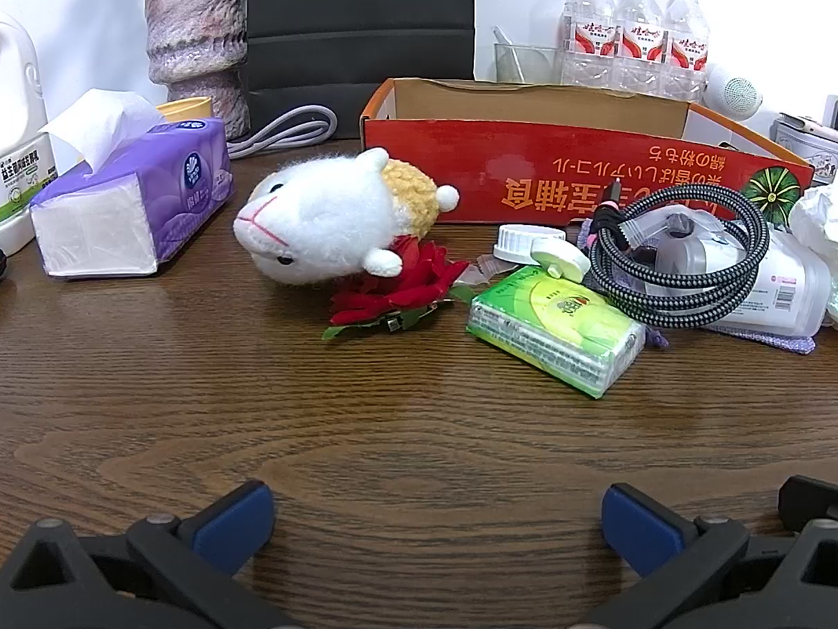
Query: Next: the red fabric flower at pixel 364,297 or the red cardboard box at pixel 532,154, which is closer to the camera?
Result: red fabric flower
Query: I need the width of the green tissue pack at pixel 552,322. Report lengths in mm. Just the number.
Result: 66
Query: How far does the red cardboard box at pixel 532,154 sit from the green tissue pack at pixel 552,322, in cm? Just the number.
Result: 14.4
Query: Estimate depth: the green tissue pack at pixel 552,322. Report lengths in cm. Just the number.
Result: 20.0
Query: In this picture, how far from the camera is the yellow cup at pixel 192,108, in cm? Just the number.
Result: 37.2
